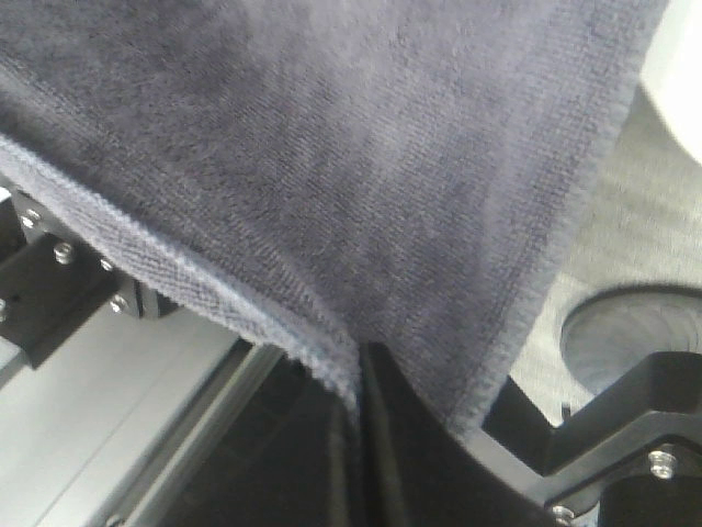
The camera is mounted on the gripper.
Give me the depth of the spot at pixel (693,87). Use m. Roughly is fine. About 0.16 metres.
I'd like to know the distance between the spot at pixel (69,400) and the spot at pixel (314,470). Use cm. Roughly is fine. It's about 31 centimetres.
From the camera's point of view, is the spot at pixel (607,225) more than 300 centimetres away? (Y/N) N.
